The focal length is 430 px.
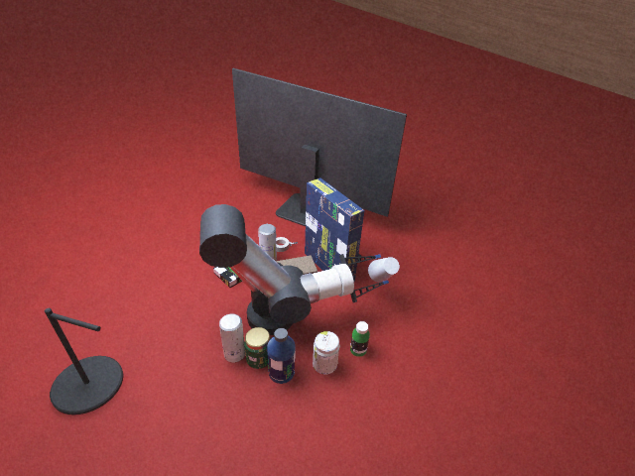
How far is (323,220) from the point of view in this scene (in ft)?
4.134

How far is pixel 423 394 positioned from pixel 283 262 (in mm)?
564

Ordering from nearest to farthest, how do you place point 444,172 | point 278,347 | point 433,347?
1. point 278,347
2. point 433,347
3. point 444,172

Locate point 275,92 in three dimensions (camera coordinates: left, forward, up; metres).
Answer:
(0.134, 1.387, 0.467)

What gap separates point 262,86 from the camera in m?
1.398

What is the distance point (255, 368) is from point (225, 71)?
2.156 metres

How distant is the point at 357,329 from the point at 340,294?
107 mm

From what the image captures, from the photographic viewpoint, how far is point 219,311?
123.8 cm

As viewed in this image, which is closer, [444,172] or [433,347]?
[433,347]

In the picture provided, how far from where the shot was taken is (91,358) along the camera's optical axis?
109.6 cm

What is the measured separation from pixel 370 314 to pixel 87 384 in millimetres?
724

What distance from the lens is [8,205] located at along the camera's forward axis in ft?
5.161

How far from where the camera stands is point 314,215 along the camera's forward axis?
1296mm

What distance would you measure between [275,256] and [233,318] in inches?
14.31

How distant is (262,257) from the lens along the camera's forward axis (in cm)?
102.3

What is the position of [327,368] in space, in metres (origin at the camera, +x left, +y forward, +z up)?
(-0.027, 1.067, -0.327)

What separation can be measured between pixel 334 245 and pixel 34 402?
31.70 inches

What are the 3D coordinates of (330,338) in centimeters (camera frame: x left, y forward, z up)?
(-3.4, 105.1, -24.9)

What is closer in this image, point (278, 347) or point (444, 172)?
point (278, 347)

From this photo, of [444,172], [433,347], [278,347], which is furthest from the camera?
[444,172]

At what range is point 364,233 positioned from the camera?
1537 millimetres

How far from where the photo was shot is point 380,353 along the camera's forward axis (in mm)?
1141
